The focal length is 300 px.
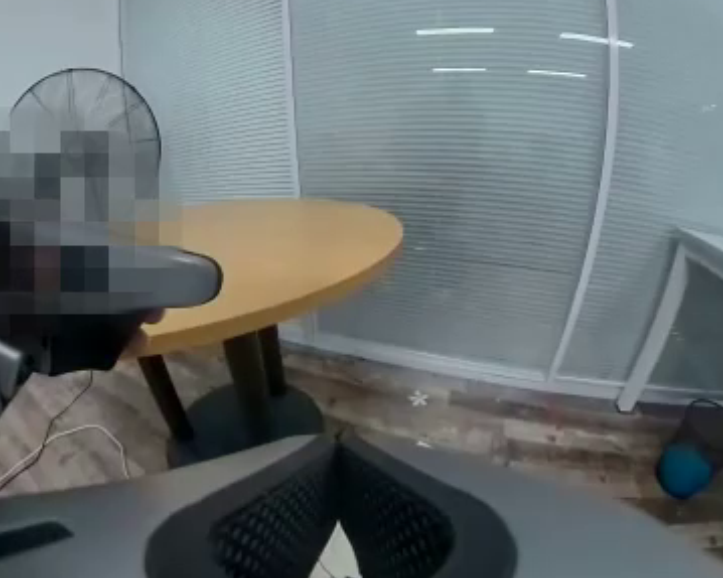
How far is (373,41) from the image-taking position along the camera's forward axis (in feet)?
2.880

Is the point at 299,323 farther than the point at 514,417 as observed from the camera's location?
Yes

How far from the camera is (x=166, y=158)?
1311 millimetres

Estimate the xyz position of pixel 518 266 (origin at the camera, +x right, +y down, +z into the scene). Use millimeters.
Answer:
(571, -80, 1058)

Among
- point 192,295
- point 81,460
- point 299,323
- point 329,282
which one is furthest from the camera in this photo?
point 299,323

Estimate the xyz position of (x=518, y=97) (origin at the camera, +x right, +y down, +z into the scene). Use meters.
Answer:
(0.507, -0.602, 0.833)

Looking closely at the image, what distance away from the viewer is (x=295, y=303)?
349 millimetres

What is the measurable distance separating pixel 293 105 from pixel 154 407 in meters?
1.340

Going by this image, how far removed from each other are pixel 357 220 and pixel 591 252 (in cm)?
84.4

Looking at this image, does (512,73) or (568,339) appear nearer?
(512,73)

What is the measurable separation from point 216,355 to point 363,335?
2.369 ft

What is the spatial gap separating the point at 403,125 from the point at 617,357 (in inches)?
48.14

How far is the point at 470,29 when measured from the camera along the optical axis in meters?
0.781

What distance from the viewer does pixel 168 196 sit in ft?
4.621

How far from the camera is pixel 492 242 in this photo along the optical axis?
41.44 inches

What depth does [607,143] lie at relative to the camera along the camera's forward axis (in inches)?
31.13

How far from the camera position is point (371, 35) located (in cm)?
86.9

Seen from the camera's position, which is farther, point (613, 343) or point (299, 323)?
point (299, 323)

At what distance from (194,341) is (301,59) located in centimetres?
112.8

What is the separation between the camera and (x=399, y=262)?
119.1 cm

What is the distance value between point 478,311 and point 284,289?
38.57 inches

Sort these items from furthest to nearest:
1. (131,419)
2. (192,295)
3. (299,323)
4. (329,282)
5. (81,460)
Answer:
1. (299,323)
2. (131,419)
3. (81,460)
4. (329,282)
5. (192,295)

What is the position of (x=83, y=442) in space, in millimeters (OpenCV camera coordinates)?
(-1062, 602, 841)
